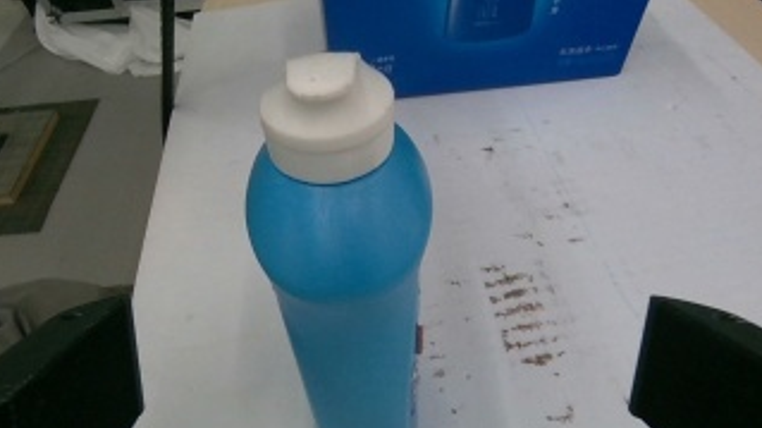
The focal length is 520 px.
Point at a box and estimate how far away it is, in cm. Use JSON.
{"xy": [447, 44], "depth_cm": 40.5}
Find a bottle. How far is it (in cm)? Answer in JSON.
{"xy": [338, 197], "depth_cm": 12.5}
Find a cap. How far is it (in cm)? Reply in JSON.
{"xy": [323, 111], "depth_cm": 11.1}
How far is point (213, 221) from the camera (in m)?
0.372
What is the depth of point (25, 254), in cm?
128.7
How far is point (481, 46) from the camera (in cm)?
40.8
